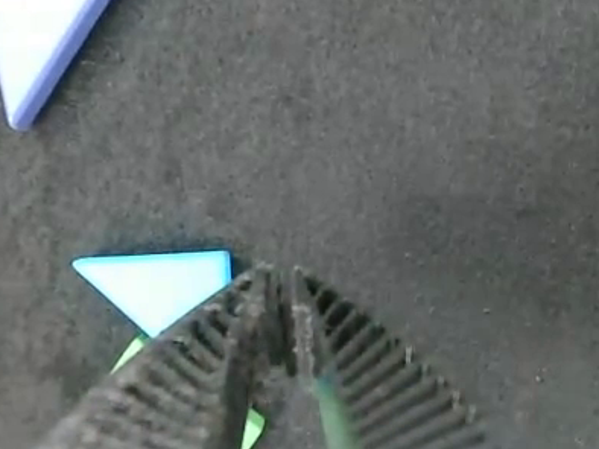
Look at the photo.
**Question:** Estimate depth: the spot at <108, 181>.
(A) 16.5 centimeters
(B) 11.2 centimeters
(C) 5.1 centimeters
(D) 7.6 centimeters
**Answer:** A

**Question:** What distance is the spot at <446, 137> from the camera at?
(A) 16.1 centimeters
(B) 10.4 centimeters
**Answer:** A

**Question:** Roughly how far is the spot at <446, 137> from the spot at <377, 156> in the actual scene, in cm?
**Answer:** 1.7 centimeters

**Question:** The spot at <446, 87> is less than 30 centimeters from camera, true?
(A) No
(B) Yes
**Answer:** B

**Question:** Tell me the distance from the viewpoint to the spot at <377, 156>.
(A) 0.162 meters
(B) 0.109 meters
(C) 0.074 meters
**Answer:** A

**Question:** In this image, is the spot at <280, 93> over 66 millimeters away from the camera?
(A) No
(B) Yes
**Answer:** B

